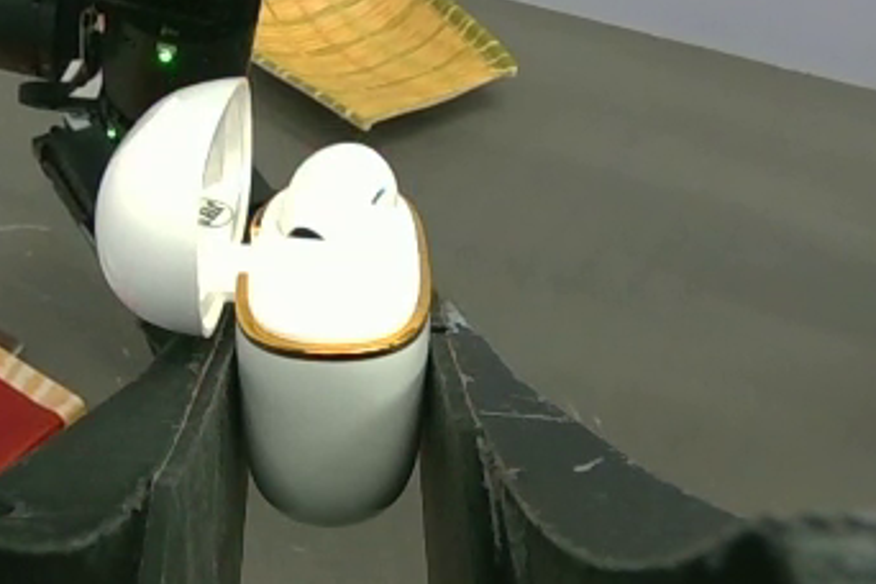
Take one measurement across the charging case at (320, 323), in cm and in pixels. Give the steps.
Actual size ≈ 5.4 cm
Edges: (157, 103), (416, 453)
Size in the image = √((416 - 157)² + (453 - 103)²) = 435 px
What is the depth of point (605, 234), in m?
0.574
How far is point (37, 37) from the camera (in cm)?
35.3
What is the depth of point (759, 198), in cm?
59.8
